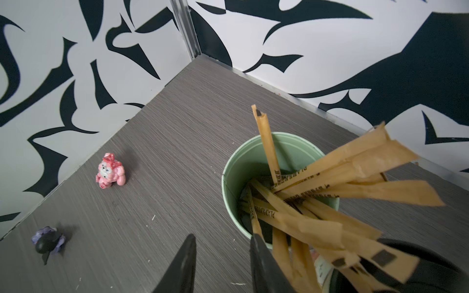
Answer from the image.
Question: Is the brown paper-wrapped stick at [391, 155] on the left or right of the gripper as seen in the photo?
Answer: That's right.

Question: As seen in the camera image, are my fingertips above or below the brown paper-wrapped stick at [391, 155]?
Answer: In the camera image, the fingertips are below the brown paper-wrapped stick at [391, 155].

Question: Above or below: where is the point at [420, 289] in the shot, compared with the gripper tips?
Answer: The point at [420, 289] appears below the gripper tips in the shot.

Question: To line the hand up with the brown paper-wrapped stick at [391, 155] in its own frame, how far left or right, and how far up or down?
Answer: The gripper should go 0.099m right and 0.040m up.

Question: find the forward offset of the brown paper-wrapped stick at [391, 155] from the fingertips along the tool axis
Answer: Still 0.024m.

